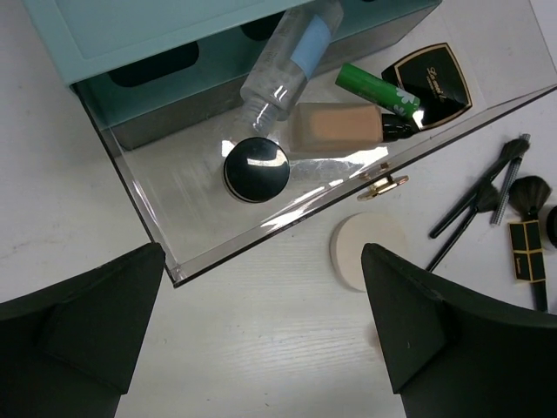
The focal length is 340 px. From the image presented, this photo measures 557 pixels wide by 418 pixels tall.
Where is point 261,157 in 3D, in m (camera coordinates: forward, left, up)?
(0.237, 0.013, 0.039)

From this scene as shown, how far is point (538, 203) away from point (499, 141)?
94 mm

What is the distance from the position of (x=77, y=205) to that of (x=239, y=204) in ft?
0.50

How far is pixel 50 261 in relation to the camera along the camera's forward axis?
0.31 meters

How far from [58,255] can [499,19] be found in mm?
590

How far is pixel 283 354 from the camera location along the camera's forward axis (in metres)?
0.35

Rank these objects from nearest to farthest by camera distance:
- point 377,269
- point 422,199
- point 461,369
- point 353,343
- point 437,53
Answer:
point 461,369, point 377,269, point 437,53, point 353,343, point 422,199

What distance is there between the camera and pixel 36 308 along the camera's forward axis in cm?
7.6

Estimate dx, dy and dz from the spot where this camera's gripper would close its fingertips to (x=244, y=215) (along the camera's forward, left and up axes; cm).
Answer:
(20.4, 3.1, 1.5)

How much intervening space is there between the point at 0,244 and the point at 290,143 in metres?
0.27

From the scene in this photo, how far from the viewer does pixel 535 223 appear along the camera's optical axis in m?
0.41

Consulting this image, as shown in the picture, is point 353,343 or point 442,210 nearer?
point 353,343

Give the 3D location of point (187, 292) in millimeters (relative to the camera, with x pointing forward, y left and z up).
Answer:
(336, 92, -77)

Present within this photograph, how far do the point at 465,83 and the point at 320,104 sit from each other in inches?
5.63

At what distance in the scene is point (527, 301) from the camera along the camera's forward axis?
0.43 metres

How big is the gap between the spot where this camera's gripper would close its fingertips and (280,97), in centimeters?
13.1

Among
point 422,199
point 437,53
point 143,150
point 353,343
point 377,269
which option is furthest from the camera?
point 422,199

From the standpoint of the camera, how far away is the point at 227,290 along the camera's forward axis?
0.34 meters

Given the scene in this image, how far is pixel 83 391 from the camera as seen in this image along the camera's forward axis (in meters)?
0.09

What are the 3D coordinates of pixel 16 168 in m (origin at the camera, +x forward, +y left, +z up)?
(0.305, 0.240, 0.041)

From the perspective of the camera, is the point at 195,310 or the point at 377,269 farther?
the point at 195,310

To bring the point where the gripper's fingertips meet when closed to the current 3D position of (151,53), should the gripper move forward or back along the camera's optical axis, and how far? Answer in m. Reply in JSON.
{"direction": "forward", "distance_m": 0.032}

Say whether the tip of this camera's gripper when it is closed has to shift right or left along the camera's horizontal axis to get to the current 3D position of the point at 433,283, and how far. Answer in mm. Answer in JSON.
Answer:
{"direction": "right", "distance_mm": 50}

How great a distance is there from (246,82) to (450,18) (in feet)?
1.11

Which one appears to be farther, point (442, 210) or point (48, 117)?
point (442, 210)

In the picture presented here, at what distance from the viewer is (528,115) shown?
1.470ft

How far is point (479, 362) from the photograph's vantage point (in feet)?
0.22
